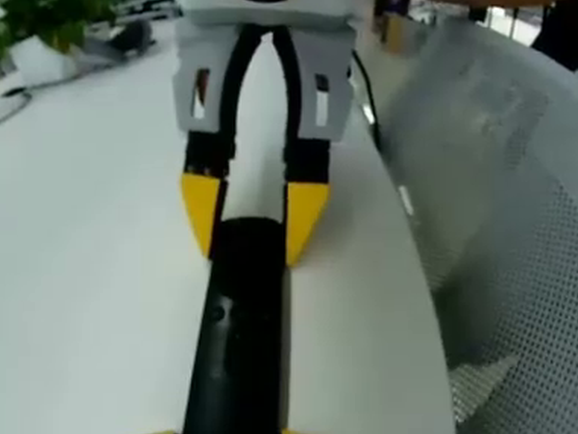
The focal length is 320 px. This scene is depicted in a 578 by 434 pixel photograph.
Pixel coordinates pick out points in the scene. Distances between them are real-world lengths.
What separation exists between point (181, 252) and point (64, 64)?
2.001 feet

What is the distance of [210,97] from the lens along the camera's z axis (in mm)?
148

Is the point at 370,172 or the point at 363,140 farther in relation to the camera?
the point at 363,140

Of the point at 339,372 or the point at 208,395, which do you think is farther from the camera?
the point at 339,372

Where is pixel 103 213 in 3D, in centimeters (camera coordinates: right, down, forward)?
(-13.1, -0.7, 20.4)

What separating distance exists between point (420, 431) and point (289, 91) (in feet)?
0.58

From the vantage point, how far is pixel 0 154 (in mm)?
288

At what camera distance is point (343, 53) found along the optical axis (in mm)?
147

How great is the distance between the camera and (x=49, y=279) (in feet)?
0.51

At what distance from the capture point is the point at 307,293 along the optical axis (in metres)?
0.17

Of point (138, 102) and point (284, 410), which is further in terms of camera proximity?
point (138, 102)

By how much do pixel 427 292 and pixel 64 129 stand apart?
415 millimetres

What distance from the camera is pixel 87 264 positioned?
0.17 meters

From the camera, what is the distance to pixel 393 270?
0.18 metres

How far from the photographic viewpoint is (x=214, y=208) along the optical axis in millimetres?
163

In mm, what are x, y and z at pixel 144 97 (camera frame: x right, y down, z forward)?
(-183, -167, 382)
